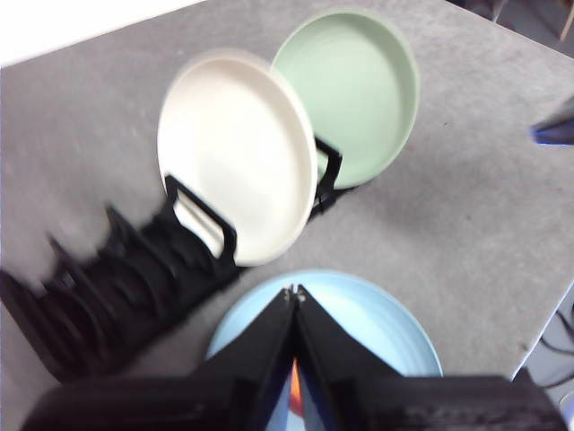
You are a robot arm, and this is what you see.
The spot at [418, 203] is zero centimetres above the table.
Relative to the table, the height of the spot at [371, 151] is seven centimetres.
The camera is thirty-eight centimetres above the table.
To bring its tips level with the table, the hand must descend twenty-six centimetres.
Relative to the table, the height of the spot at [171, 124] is ten centimetres.
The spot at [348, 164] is four centimetres above the table.
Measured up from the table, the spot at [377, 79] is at twelve centimetres.
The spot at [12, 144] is zero centimetres above the table.
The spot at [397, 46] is sixteen centimetres above the table.
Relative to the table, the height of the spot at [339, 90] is ten centimetres.
